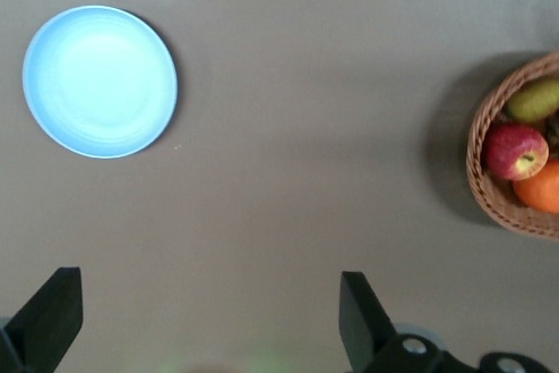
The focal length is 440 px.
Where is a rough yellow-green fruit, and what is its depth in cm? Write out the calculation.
Position in the image: (541, 98)
Edges: (528, 83), (545, 117)
Span in pixels = sqrt((545 - 528)^2 + (117 - 83)^2) = 38 px
Real span: about 4.5 cm
Depth = focal length * real span / span in pixels = 440 * 4.5 / 38 = 52.1 cm
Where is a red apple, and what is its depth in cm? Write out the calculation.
Position in the image: (515, 151)
Edges: (516, 124), (516, 179)
Span in pixels = 179 - 124 = 55 px
Real span: about 6.8 cm
Depth = focal length * real span / span in pixels = 440 * 6.8 / 55 = 54.4 cm
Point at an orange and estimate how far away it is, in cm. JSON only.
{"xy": [553, 191], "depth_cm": 53.8}
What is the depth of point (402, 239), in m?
0.640
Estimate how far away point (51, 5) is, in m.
0.565
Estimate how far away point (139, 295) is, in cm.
66.7
